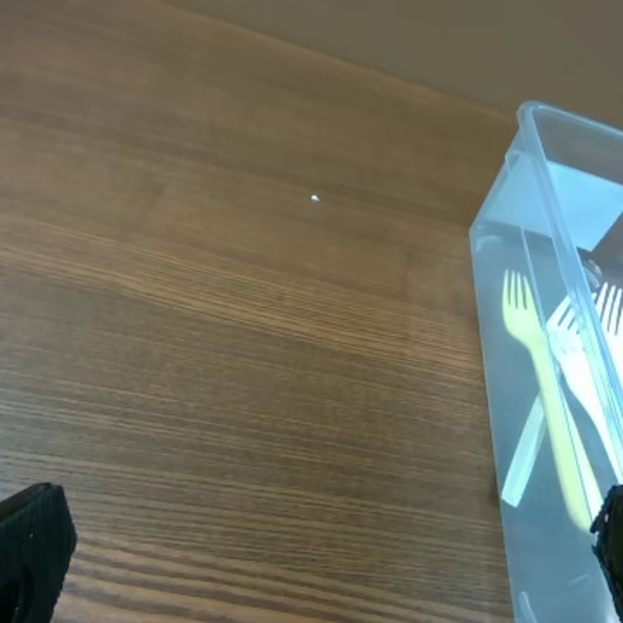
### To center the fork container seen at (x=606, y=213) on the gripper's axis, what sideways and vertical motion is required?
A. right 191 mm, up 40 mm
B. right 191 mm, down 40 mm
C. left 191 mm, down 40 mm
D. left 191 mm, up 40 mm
B

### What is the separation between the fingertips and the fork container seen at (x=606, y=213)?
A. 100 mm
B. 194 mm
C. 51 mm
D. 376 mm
D

